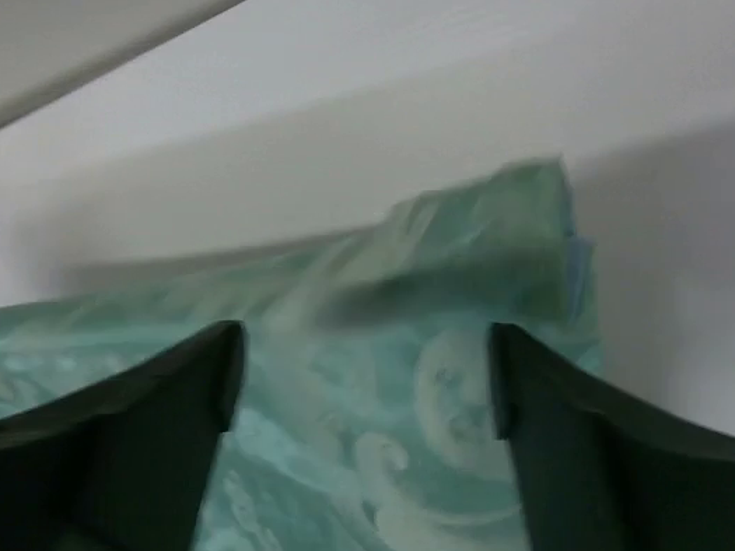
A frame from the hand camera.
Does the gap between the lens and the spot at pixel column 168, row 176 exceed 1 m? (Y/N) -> N
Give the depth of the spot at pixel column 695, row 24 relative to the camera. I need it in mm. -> 217 mm
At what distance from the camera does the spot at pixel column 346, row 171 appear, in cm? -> 33.0 cm
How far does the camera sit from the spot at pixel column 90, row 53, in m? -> 0.430 m
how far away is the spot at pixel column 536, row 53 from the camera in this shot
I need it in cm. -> 25.6 cm
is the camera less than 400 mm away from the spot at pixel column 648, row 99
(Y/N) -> Y
